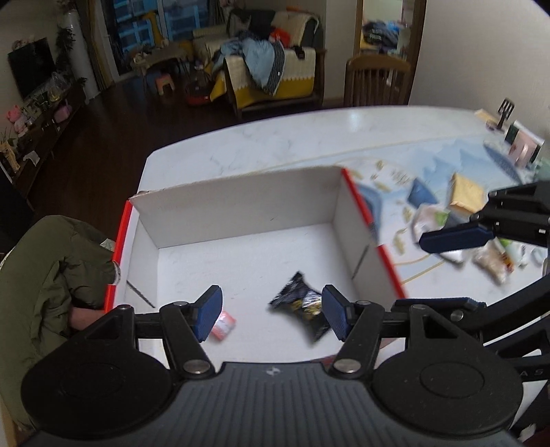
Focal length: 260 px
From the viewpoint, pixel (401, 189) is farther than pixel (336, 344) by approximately 16.0 centimeters.
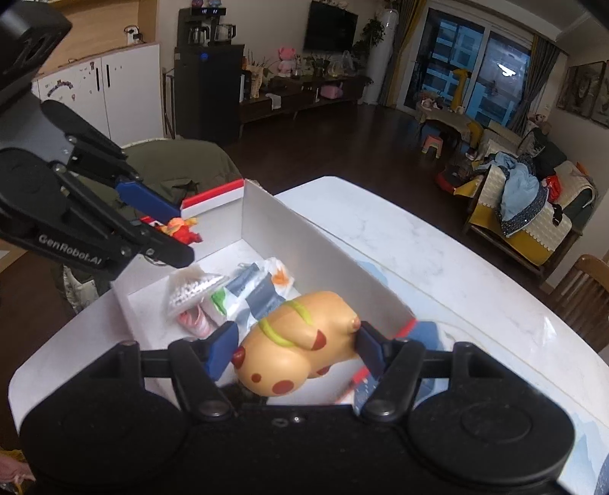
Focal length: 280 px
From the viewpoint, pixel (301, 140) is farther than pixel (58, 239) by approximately 243.4 centimeters.
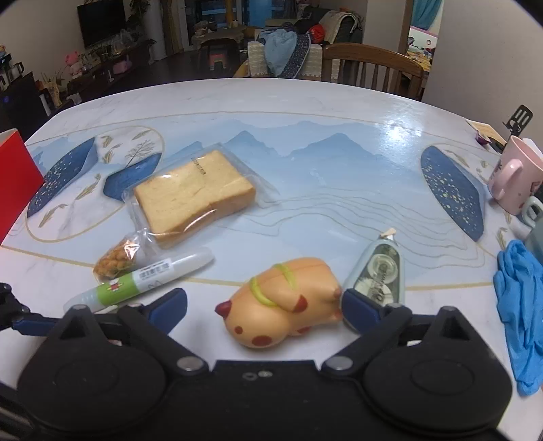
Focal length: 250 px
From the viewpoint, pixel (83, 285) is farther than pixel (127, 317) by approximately 10.7 centimeters.
